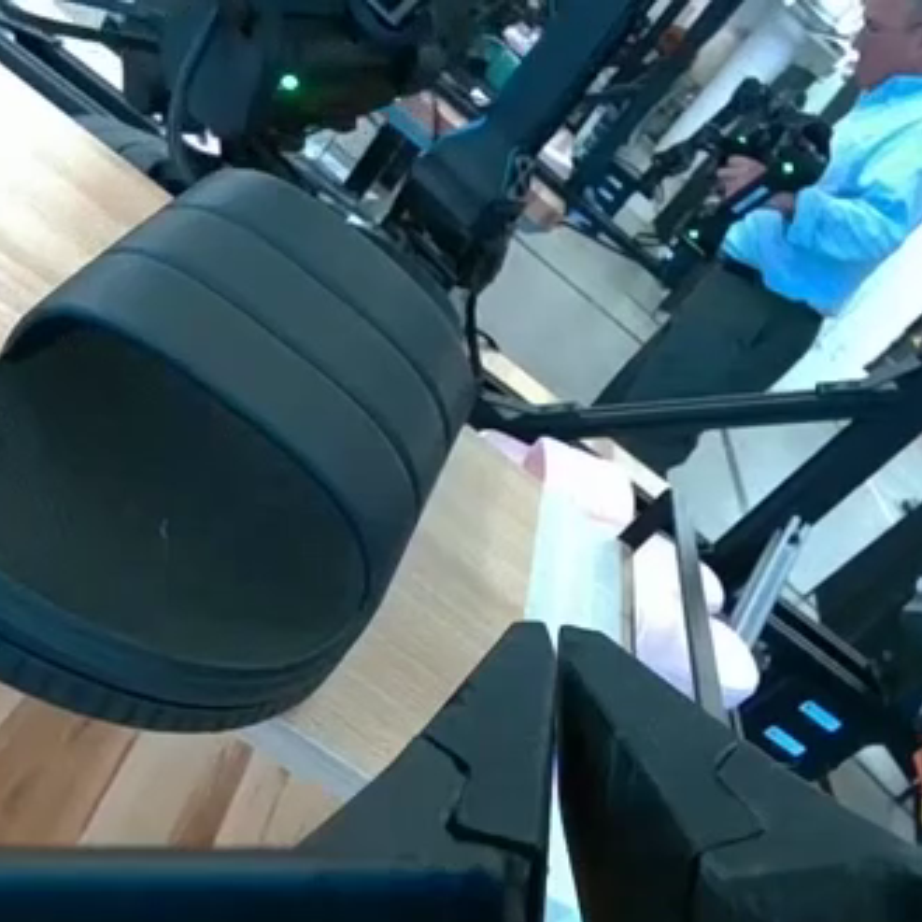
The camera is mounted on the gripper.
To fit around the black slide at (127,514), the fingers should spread nine centimetres.
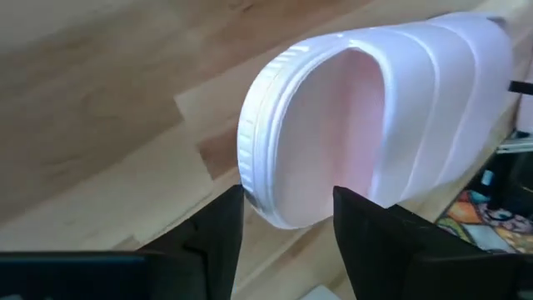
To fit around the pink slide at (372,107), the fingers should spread nine centimetres.
